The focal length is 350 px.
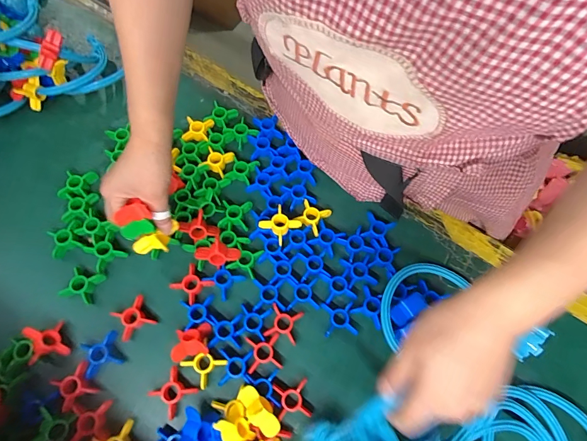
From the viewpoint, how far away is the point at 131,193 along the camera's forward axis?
0.375m

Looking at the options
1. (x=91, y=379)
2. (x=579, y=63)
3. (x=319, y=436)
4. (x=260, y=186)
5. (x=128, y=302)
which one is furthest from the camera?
(x=260, y=186)

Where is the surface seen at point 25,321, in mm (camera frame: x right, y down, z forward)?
(-328, 124, 433)

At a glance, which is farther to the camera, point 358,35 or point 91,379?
point 91,379

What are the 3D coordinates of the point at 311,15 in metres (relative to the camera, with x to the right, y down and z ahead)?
(0.009, -0.108, 0.187)

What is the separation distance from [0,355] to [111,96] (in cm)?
39.4

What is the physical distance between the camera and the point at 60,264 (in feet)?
1.530

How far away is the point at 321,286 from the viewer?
0.468m

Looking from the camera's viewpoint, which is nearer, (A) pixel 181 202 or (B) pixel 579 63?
(B) pixel 579 63

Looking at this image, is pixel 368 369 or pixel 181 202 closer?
pixel 368 369

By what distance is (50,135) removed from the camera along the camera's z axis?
54.2 cm

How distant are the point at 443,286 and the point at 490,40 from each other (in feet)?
1.276

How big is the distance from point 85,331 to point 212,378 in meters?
0.166

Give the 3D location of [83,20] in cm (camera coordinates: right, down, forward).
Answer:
(-39.0, -37.1, 65.8)

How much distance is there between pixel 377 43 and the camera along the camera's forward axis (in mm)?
180

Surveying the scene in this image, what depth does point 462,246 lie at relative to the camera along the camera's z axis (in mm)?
504

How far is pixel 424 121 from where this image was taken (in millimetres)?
226

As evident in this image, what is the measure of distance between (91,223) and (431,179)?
43.2 centimetres

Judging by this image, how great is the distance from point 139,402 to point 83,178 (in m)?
0.306

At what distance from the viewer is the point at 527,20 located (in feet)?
0.439

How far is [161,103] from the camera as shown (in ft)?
1.194

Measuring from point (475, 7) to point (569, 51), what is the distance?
39 millimetres

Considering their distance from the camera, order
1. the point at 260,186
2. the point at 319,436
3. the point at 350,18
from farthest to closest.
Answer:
the point at 260,186, the point at 319,436, the point at 350,18
